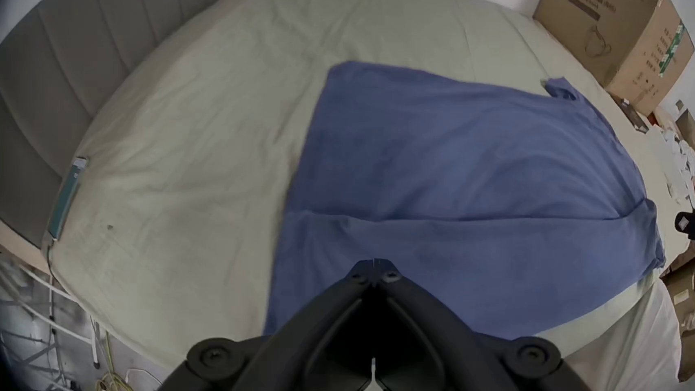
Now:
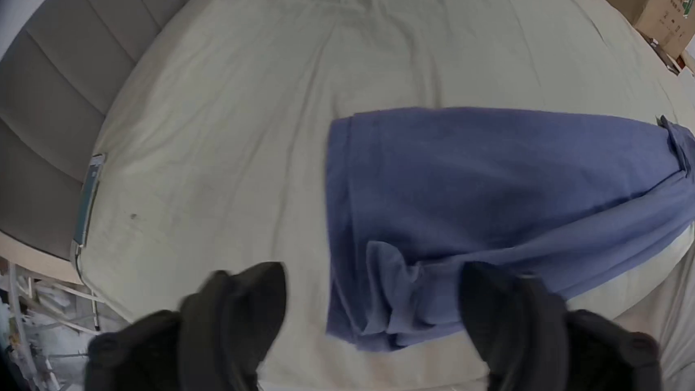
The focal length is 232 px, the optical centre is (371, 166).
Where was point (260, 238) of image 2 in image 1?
[217, 270]
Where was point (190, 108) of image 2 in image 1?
[172, 141]
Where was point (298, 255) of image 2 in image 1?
[244, 287]
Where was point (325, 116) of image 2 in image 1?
[282, 177]
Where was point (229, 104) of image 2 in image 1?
[205, 147]
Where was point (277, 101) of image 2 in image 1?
[245, 155]
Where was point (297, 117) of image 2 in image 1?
[259, 173]
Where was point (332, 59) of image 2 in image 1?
[297, 123]
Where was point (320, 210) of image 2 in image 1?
[267, 256]
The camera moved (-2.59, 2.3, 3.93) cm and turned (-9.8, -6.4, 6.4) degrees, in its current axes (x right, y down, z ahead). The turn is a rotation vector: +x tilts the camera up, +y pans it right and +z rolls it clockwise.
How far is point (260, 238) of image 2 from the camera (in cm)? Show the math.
Same point in image 1: (217, 270)
Lens distortion: too large to triangulate
Estimated depth ≈ 15.4 cm
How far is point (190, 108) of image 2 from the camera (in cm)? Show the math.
Same point in image 1: (172, 141)
Lens distortion: too large to triangulate
Estimated depth ≈ 22.2 cm
